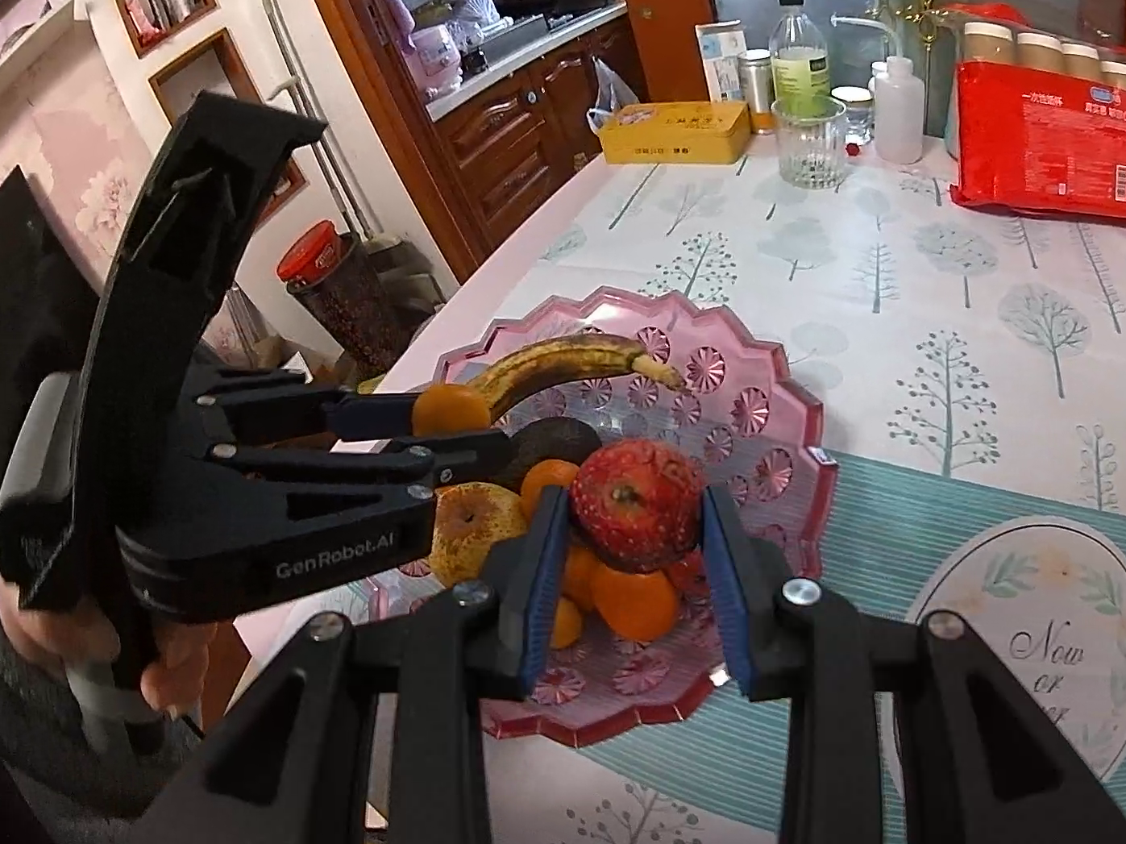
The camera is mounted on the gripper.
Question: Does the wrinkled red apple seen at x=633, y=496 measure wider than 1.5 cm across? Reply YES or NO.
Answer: YES

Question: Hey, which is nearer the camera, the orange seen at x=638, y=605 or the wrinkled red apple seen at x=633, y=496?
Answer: the wrinkled red apple

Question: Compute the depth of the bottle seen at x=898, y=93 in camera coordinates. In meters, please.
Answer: 0.439 m

